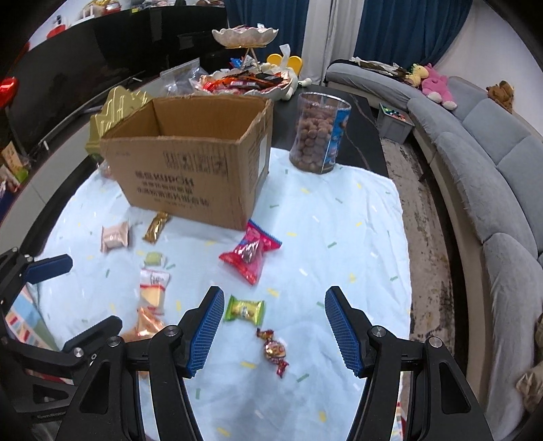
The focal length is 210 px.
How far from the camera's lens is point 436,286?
2.268 ft

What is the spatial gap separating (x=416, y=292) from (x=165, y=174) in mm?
900

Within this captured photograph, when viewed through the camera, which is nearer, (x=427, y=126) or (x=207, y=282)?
(x=207, y=282)

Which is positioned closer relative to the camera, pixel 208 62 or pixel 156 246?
pixel 156 246

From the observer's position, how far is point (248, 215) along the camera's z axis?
0.29 metres

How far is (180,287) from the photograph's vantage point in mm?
252

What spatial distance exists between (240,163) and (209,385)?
9.83 inches

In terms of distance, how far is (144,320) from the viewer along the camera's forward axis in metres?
0.20

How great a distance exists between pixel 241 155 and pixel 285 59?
717 mm

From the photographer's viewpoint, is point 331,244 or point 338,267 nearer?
point 338,267

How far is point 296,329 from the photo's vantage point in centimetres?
23.1

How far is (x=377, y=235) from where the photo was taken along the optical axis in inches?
12.47

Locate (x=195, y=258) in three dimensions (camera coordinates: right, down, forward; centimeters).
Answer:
(-11.1, 3.5, 27.8)

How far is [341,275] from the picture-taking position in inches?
10.81

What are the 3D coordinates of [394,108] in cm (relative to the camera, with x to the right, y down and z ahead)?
(104.1, -109.0, 135.5)

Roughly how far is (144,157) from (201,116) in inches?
5.73

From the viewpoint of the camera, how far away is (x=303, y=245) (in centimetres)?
30.0
